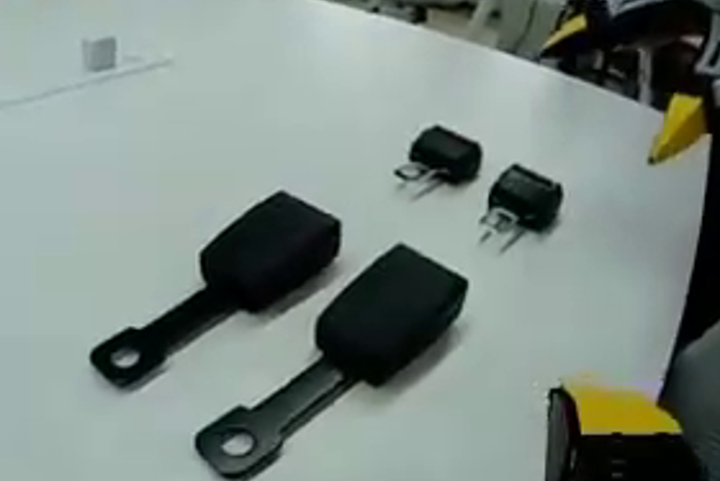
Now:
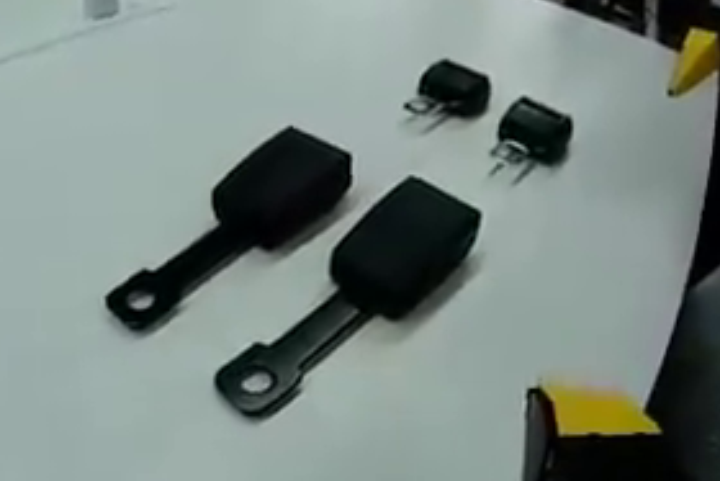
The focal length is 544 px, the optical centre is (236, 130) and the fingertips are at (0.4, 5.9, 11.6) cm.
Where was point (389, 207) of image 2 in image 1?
[376, 273]
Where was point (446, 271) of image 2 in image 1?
[431, 338]
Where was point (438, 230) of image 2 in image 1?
[425, 297]
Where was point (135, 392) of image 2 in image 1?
[115, 447]
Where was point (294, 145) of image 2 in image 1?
[284, 209]
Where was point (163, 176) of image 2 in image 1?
[152, 234]
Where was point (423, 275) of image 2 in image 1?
[408, 342]
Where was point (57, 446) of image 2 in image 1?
out of view
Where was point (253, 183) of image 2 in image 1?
[241, 247]
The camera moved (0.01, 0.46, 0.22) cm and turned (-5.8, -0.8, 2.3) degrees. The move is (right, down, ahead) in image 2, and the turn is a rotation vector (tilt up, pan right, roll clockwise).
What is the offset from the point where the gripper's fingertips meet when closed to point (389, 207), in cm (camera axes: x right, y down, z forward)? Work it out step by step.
In image 1: (376, 273)
Lens distortion: small
With the camera's turn undone = (376, 273) rotated by (5.8, 0.8, -2.3) degrees = (386, 210)
Shift in x = 386 - 389 = -3 px, too small to triangulate
Depth: about 27.0 cm
Right of the camera: about 7.9 cm
Down from the camera: about 3.9 cm
From the fingertips = (right, down, depth) - fingertips = (7.9, 3.9, 27.0) - (0.4, 5.9, 11.6) = (7.5, -2.0, 15.4) cm
Would the fingertips close on that exact spot? no
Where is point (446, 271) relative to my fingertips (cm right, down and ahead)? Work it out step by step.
In image 1: (431, 338)
Lens distortion: too large to triangulate
Depth: about 24.9 cm
Right of the camera: about 10.4 cm
Down from the camera: about 7.0 cm
From the fingertips = (right, down, depth) - fingertips = (10.4, 7.0, 24.9) - (0.4, 5.9, 11.6) = (10.0, 1.1, 13.3) cm
Would the fingertips close on that exact spot? no
